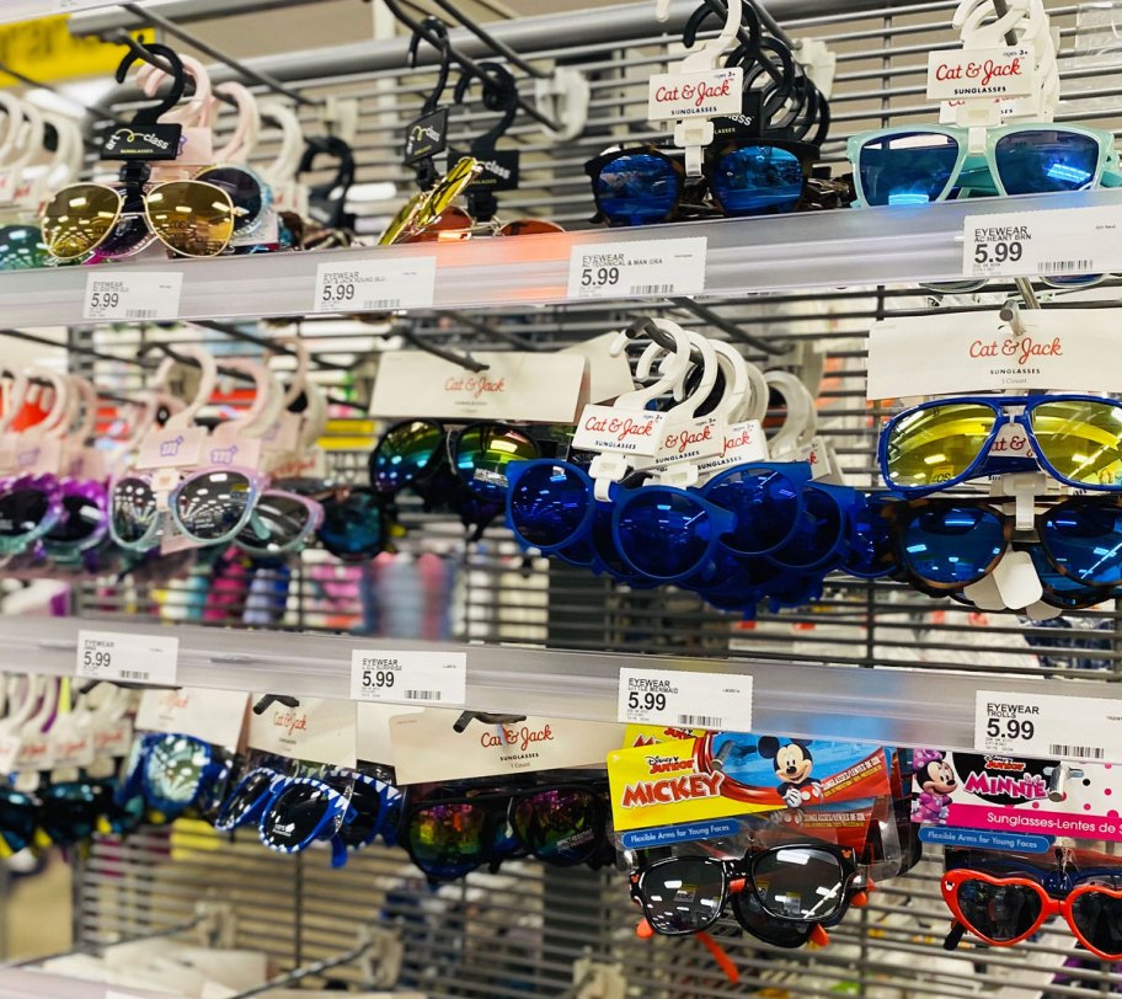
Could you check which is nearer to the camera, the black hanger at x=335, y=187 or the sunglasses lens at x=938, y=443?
the sunglasses lens
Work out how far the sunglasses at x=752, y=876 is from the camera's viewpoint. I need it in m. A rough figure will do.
around 1.02 m
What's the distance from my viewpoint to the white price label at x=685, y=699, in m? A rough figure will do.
around 0.99 m
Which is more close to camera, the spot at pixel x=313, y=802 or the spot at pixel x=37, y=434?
the spot at pixel x=313, y=802
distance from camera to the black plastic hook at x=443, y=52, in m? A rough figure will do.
around 1.22 m
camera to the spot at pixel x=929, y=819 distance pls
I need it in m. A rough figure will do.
around 1.02 m
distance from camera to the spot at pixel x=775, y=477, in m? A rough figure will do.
around 1.01 m
